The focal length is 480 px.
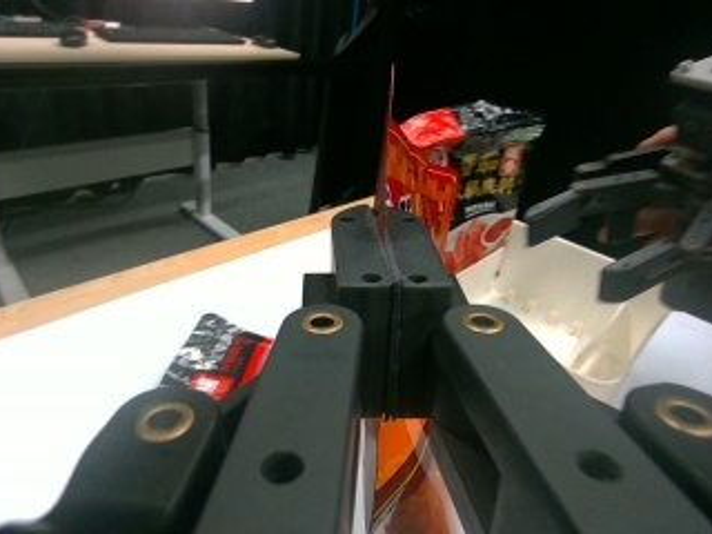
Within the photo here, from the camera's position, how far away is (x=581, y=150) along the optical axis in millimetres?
1102

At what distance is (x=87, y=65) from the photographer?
105.5 centimetres

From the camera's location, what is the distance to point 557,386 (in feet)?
0.203

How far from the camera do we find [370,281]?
3.59 inches

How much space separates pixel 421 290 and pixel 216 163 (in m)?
2.612

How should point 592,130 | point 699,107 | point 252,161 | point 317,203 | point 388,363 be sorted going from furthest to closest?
point 252,161 > point 317,203 > point 592,130 > point 699,107 > point 388,363

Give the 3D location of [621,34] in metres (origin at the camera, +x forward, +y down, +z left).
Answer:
(1.009, -0.482, -0.550)

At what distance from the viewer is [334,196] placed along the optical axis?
1717mm

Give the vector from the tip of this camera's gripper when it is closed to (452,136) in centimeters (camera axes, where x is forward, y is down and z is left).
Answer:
(30.0, -10.5, -7.9)

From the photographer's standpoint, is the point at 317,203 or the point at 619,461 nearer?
the point at 619,461

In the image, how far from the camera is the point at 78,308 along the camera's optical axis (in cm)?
46.5

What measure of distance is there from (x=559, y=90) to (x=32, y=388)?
116.9 centimetres

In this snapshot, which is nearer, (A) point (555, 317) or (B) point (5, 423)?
(B) point (5, 423)

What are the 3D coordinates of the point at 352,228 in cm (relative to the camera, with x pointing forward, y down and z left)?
(11.3, -0.9, 0.1)

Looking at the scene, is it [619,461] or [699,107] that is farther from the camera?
[699,107]

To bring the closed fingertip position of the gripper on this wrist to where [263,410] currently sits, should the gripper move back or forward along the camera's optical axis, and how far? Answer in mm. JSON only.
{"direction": "back", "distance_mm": 50}

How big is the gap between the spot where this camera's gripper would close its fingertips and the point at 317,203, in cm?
162.8

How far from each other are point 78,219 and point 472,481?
7.205 ft

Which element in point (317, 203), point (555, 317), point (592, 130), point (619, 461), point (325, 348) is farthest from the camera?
point (317, 203)

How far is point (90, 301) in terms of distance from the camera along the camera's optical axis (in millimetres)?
474

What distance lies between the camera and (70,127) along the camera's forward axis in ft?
6.170

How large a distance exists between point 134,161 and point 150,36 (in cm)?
50.1

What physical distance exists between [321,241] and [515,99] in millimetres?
842

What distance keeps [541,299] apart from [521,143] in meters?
0.167

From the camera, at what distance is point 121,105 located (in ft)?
6.526

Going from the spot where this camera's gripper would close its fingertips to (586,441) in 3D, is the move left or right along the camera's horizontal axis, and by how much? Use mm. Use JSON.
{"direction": "right", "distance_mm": 23}

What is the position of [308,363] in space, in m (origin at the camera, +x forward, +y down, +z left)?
(0.067, 0.013, 0.007)
